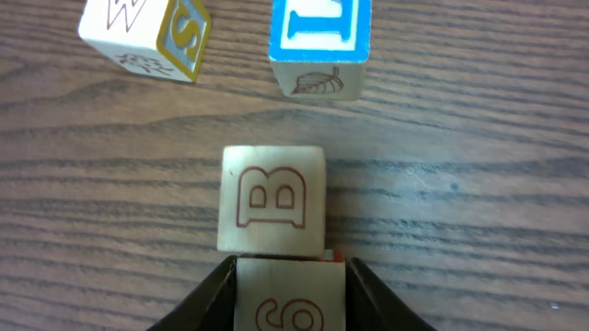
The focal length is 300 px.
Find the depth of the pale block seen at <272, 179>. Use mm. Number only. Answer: 83
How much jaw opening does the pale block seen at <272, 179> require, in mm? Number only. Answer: 29
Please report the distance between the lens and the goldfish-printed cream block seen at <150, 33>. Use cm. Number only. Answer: 9.8
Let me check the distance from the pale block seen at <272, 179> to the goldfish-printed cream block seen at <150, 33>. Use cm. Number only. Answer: 6.4
